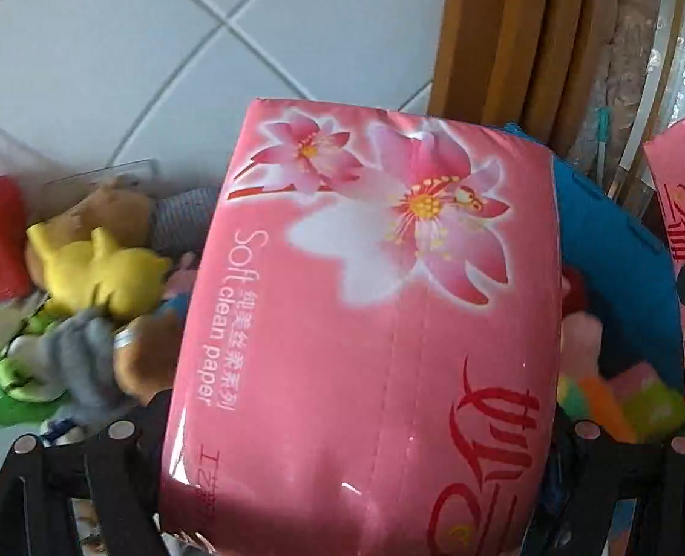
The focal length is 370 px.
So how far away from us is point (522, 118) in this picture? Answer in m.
approx. 0.776 metres
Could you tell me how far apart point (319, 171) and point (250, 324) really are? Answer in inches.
approx. 1.5 inches
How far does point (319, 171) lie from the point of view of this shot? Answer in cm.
approx. 8.6 centimetres
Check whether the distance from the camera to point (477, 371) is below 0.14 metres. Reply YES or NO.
YES
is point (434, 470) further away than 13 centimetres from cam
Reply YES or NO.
NO
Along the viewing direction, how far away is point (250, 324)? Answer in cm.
approx. 7.6 centimetres
